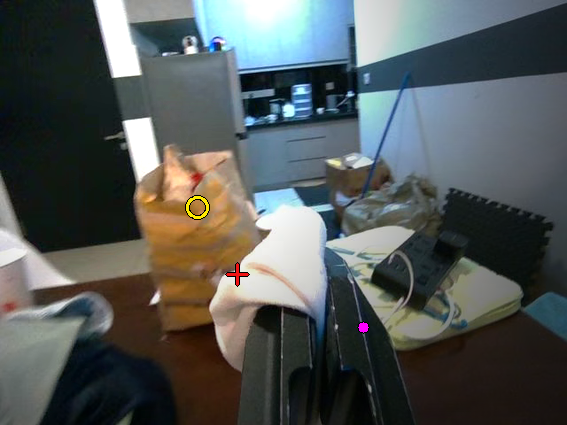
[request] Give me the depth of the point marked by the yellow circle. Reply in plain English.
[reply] Measured from the camera, the point marked by the yellow circle is 0.501 m away.
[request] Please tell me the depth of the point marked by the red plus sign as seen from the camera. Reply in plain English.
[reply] The distance between the lens and the point marked by the red plus sign is 0.084 m.
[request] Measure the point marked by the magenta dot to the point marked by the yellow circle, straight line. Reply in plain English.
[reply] The segment joining the point marked by the magenta dot and the point marked by the yellow circle has a length of 0.452 m.
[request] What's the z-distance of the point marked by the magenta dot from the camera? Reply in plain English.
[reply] The distance from the camera to the point marked by the magenta dot is 0.071 m.
